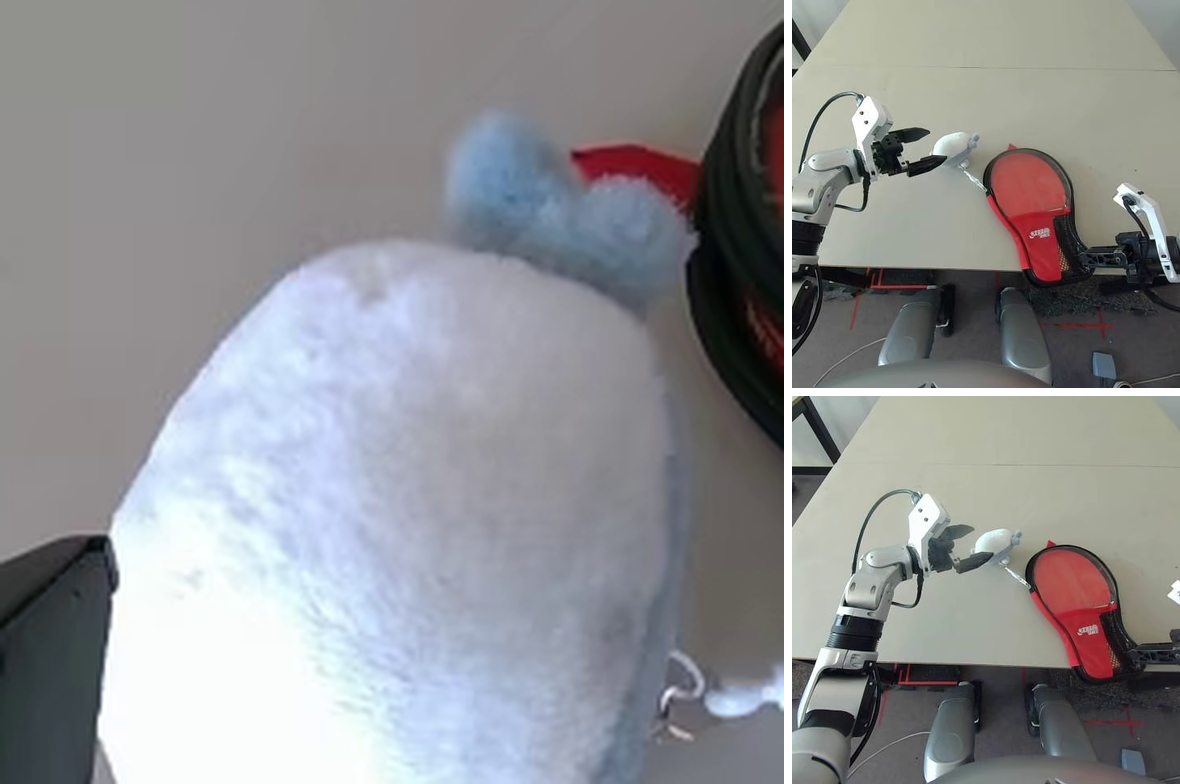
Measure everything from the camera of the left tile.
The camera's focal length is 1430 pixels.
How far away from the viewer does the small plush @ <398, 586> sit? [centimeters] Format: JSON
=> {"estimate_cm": 15.9}
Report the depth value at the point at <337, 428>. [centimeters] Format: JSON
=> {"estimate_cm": 16.9}
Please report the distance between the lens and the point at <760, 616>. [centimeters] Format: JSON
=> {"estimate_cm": 22.7}
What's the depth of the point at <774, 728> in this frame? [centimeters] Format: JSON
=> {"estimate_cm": 21.2}
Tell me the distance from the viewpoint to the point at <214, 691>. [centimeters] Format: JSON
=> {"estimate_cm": 16.5}
